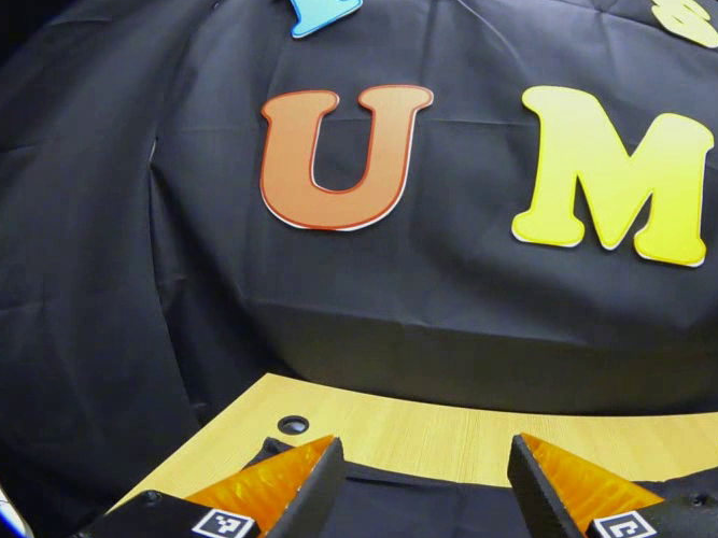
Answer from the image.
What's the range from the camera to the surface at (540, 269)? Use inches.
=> 18.1 in
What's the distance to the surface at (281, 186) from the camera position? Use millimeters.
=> 594 mm
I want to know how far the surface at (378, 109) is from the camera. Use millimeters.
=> 522 mm
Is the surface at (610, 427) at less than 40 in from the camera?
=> yes
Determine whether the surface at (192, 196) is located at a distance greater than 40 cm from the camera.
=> yes
